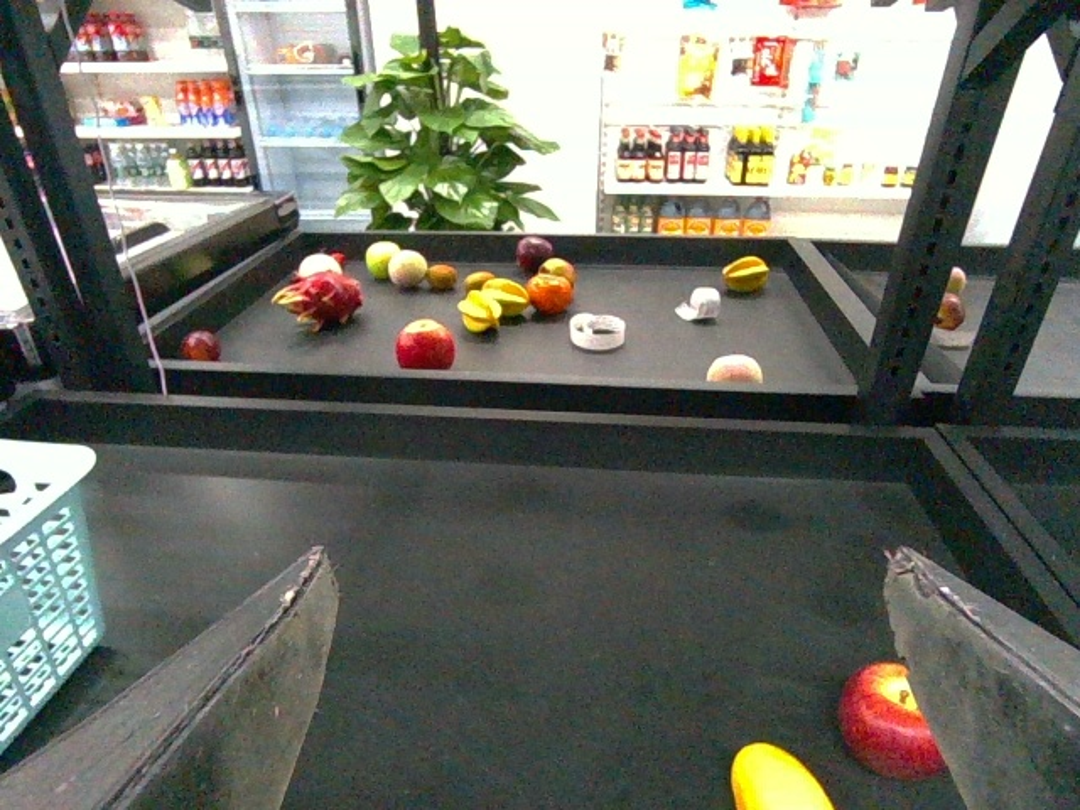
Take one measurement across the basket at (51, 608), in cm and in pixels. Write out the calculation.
Actual size ≈ 20.9 cm
Opposite edges: (51, 444), (51, 696)
Size in the image = 696 - 444 = 252 px
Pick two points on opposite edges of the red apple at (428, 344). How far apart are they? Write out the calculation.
Actual size ≈ 9.0 cm
Opposite edges: (397, 344), (454, 344)
Size in the image = 454 - 397 = 57 px
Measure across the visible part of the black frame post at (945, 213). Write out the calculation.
Actual size ≈ 6.1 cm
Opposite edges: (908, 204), (967, 219)
Size in the image = √((967 - 908)² + (219 - 204)²) = 61 px
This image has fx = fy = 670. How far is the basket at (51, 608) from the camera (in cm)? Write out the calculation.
Depth = focal length · actual size / size in the image = 670 · 20.9 / 252 = 55.6 cm
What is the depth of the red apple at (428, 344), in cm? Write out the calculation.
Depth = focal length · actual size / size in the image = 670 · 9.0 / 57 = 105.8 cm
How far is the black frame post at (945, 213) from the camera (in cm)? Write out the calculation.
Depth = focal length · actual size / size in the image = 670 · 6.1 / 61 = 67.0 cm
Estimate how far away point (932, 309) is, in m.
0.766
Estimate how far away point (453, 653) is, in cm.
61.6
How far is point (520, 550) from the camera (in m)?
0.731
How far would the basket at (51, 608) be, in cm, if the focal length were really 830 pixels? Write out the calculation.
Depth = focal length · actual size / size in the image = 830 · 20.9 / 252 = 68.8 cm
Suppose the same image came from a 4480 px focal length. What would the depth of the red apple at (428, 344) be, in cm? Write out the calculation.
Depth = focal length · actual size / size in the image = 4480 · 9.0 / 57 = 707.4 cm
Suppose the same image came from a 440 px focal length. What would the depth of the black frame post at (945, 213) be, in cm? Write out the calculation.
Depth = focal length · actual size / size in the image = 440 · 6.1 / 61 = 44.0 cm
